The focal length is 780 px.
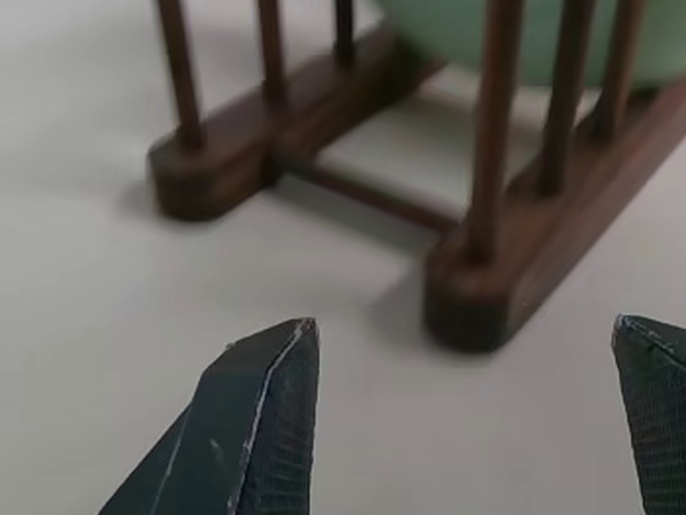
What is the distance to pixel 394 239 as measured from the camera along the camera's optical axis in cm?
22.7

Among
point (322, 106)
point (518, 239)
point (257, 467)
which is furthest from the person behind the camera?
point (322, 106)

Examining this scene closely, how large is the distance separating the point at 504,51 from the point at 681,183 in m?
0.116

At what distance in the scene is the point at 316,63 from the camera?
0.284 metres

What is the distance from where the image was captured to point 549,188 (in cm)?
20.8

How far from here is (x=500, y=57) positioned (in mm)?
164

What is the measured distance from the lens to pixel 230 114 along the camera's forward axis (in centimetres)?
25.7

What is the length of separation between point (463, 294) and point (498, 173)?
29mm

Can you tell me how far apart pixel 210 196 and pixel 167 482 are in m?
0.172

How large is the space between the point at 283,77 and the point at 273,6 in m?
0.026

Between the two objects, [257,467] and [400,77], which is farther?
[400,77]

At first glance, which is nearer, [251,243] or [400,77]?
[251,243]

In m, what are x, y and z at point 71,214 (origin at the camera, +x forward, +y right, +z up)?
(0.245, -0.083, 0.013)

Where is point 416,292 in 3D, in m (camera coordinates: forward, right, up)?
(0.208, 0.020, -0.010)

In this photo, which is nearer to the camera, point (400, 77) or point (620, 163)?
point (620, 163)

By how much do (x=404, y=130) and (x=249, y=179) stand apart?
0.218 feet

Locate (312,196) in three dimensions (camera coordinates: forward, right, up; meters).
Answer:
(0.247, -0.009, 0.019)

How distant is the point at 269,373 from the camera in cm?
8.0

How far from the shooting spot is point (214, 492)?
6.6 cm

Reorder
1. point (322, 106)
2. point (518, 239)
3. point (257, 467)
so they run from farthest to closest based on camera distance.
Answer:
point (322, 106), point (518, 239), point (257, 467)

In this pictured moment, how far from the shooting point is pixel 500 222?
18.3 centimetres

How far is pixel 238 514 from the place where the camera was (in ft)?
0.212

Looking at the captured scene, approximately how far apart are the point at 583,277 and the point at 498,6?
86 mm
